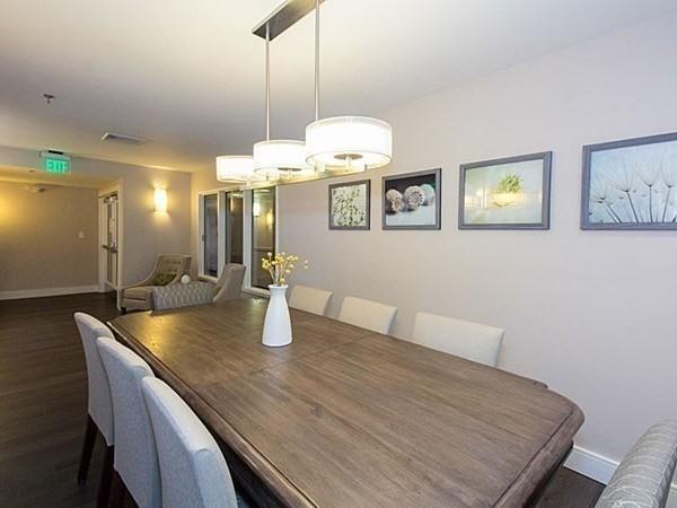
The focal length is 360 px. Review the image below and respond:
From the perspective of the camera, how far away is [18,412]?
8.34 ft

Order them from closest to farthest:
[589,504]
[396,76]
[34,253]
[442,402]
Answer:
[442,402] → [589,504] → [396,76] → [34,253]

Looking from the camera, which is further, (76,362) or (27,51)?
(76,362)

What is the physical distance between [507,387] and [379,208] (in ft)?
6.71

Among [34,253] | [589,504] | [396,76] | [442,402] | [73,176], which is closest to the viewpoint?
[442,402]

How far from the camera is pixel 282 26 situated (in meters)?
1.82

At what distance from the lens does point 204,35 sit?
195 centimetres

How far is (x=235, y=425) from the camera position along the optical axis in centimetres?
110

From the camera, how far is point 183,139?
406cm

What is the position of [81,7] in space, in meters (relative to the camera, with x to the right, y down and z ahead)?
(-1.24, -1.19, 1.72)

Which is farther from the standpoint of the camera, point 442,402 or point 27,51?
point 27,51

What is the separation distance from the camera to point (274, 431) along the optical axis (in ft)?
3.48

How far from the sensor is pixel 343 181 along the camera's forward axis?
3.49 m

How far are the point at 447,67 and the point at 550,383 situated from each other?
2079 mm

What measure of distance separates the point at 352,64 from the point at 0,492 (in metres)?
3.05

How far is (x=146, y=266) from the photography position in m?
5.90

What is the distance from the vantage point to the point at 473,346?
1.78m

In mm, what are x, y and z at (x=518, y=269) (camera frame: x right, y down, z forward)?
(1155, 98, 2287)

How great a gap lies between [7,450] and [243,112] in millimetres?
2872

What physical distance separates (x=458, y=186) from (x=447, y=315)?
955 millimetres

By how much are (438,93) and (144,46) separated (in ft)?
6.48

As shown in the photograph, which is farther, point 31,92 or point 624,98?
point 31,92

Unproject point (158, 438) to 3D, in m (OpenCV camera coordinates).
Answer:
(-0.51, 0.52, 1.01)
